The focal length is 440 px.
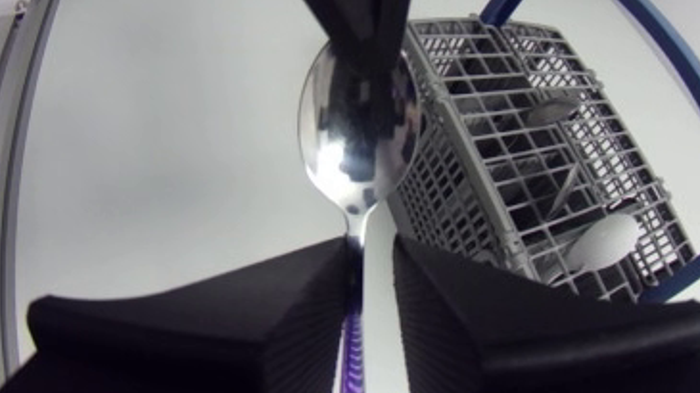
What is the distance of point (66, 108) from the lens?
0.304m

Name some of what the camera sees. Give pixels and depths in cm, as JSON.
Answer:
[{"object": "basket", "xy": [491, 173], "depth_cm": 22.8}, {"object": "spoon", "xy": [353, 144], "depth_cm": 10.2}]

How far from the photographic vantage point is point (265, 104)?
35.4 centimetres

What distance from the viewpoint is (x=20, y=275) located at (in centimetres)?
23.7

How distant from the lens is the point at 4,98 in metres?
0.256

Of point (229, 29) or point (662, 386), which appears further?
point (229, 29)

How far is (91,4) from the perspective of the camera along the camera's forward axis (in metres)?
0.360

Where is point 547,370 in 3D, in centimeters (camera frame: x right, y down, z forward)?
(1.9, 1.8, 3.9)

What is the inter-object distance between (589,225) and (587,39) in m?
0.474

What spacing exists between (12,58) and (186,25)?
0.572 feet

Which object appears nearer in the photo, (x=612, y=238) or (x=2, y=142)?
(x=612, y=238)

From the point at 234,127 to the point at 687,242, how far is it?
0.346 m

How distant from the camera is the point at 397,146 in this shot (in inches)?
4.06

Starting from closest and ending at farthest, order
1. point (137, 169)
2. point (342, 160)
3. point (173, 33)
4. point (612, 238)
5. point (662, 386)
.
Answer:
1. point (662, 386)
2. point (342, 160)
3. point (612, 238)
4. point (137, 169)
5. point (173, 33)

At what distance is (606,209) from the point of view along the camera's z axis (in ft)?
0.739

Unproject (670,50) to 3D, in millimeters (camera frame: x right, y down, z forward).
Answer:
(154, -64, 159)

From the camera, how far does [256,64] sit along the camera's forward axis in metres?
0.373

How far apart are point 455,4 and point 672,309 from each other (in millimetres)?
530
